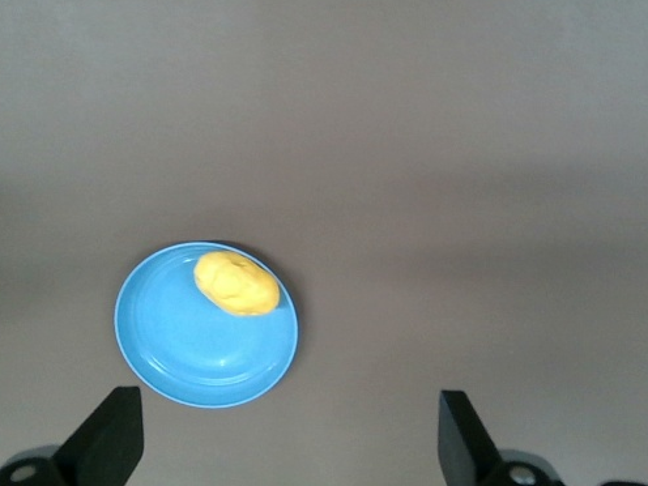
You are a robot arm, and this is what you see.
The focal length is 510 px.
What's the camera depth reading for the surface at (x=114, y=212)?
[A] 536mm
[B] 4215mm
[C] 2120mm
[D] 1066mm
A

How far is the surface at (x=234, y=271) away from the surface at (x=7, y=365)?
[A] 316mm
[B] 591mm
A

Along the viewing direction, how far away is the surface at (x=71, y=75)?
[A] 828mm
[B] 493mm
B

Is the camera more than 300mm away from the surface at (x=5, y=426)?
[A] No
[B] Yes
B

Say which is more distant from the camera: the surface at (x=7, y=365) or the surface at (x=461, y=28).
[A] the surface at (x=7, y=365)
[B] the surface at (x=461, y=28)
A

